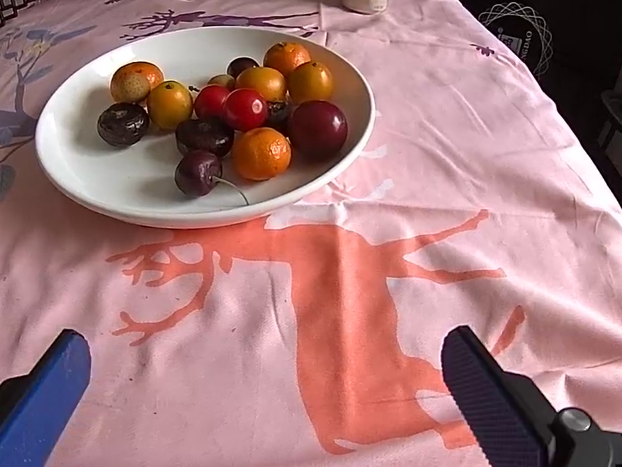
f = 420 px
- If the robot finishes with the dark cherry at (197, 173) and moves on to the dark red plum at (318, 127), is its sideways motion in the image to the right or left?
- right
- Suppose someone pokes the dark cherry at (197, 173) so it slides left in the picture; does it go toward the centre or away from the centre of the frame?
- away from the centre
